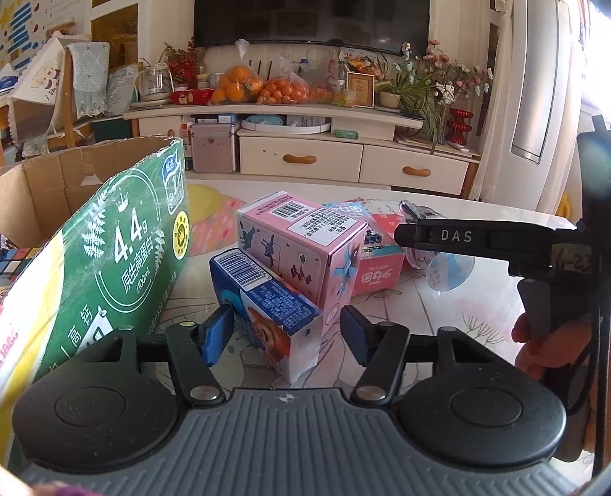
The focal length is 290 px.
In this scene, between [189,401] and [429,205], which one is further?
[429,205]

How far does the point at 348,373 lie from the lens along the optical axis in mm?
166

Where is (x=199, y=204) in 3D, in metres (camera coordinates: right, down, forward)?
(-0.111, -0.047, 0.333)

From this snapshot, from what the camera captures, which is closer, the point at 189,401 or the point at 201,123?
the point at 189,401

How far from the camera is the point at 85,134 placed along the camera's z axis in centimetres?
106.8

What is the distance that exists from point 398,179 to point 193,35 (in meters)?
1.175

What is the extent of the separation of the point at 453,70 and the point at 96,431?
5.179 feet

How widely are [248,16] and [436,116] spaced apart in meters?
0.970

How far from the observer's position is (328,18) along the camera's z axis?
3.262 feet

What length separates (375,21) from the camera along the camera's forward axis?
988 millimetres

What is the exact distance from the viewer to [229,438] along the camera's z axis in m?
0.048

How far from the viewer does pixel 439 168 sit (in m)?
1.146

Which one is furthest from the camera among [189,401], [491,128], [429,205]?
[491,128]

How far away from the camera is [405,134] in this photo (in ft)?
3.796

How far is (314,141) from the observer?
1.098 m

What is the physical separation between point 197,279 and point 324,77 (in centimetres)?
119.7

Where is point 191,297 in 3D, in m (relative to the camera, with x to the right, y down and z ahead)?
(-0.078, 0.042, 0.214)

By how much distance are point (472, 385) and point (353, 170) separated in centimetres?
117.9

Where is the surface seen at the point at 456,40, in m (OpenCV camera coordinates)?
(0.854, -1.055, 1.017)

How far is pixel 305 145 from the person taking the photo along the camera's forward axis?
1.105 meters

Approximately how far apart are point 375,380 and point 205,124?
3.824ft

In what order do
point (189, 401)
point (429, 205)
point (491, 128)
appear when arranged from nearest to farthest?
1. point (189, 401)
2. point (429, 205)
3. point (491, 128)
